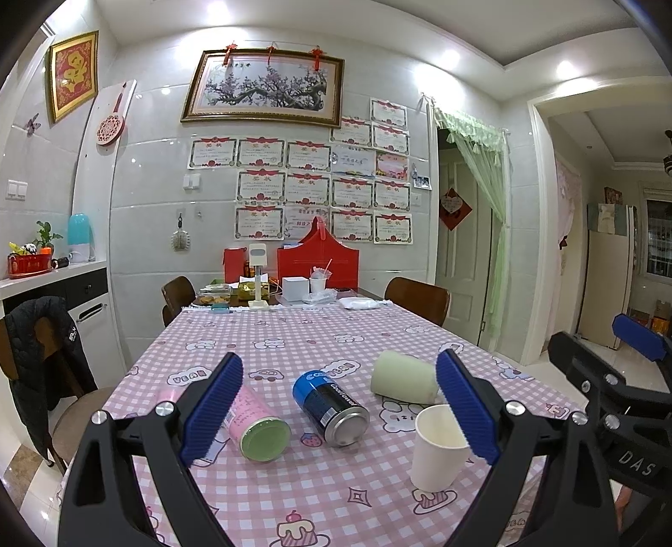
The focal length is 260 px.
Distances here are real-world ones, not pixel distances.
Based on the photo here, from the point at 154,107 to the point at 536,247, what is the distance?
2985 mm

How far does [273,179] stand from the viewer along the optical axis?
138.0 cm

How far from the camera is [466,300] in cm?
232.4

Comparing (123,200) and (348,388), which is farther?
(123,200)

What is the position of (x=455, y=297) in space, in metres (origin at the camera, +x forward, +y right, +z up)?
(2.409, 1.188, -0.230)

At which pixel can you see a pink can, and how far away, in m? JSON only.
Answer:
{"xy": [256, 423], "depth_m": 0.240}

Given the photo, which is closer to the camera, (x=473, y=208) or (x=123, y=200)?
(x=123, y=200)

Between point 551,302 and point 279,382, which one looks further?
point 551,302

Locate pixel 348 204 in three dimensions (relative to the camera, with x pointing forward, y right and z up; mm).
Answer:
(1528, 72, 411)

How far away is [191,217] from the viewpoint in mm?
1270

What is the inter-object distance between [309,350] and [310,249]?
75.5cm

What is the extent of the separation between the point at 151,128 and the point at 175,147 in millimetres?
246

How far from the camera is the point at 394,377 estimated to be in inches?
14.84

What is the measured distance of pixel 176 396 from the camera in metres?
0.272

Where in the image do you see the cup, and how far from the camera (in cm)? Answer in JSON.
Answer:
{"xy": [437, 448], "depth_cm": 18.4}

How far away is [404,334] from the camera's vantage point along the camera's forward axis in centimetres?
71.3

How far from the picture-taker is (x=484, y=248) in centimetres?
215.3

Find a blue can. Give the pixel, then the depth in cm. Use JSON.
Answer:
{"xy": [332, 408], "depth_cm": 28.5}

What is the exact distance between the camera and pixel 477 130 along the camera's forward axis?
1.715 m

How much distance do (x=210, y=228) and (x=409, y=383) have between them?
1312 mm
